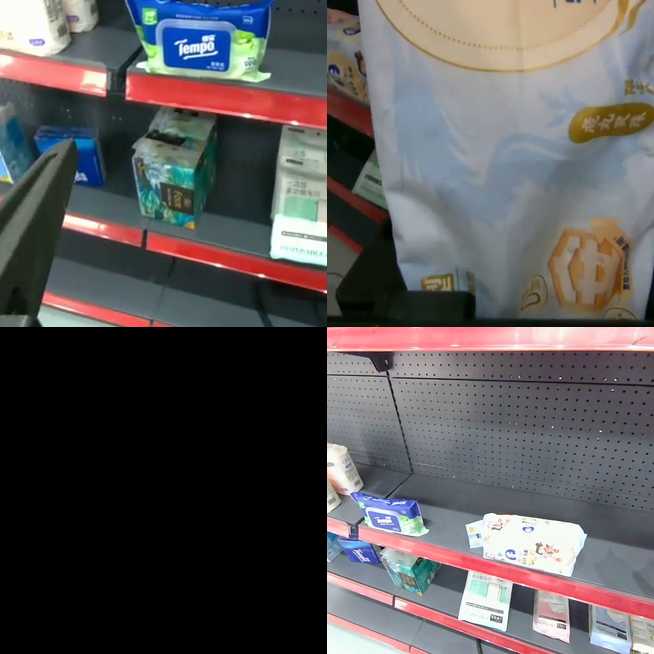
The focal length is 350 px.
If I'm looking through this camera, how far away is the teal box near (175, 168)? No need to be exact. ~0.68 m
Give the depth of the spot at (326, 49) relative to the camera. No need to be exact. ~0.57 m
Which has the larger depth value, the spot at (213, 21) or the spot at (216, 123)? the spot at (216, 123)
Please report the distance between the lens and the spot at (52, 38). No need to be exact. ~0.56 m
